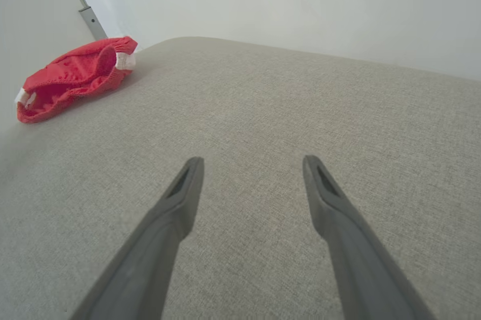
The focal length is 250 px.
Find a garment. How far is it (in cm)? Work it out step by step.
Position in the image: (74, 75)
Edges: (16, 103), (134, 52)
Size in the image = sqrt((134 - 16)**2 + (103 - 52)**2) = 129 px
True size ~ 19.1 cm
Distance = focal length * true size / size in the image = 250 * 19.1 / 129 = 37.0 cm
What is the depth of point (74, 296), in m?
0.169
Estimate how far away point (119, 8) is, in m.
0.878
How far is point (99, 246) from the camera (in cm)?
19.0
